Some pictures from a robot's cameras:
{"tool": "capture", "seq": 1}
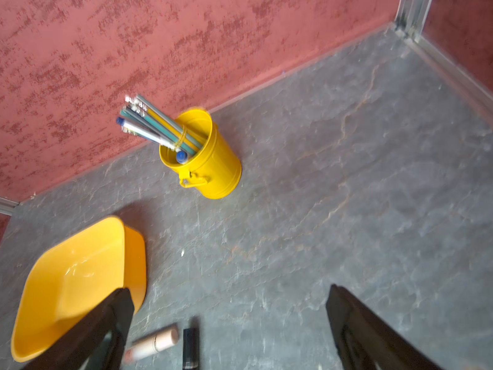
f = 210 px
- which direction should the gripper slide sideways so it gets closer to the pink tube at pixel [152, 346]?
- left
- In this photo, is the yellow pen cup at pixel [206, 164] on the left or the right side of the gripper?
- left
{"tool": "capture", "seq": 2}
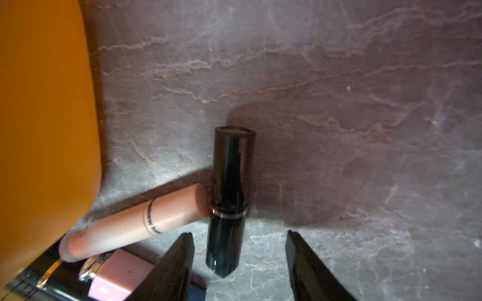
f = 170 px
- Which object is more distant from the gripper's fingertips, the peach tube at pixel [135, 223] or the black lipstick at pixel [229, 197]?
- the peach tube
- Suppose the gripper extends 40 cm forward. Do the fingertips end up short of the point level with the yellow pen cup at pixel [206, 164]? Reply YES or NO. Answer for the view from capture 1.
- NO
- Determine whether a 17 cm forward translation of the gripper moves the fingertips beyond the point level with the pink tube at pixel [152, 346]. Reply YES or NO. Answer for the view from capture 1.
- YES
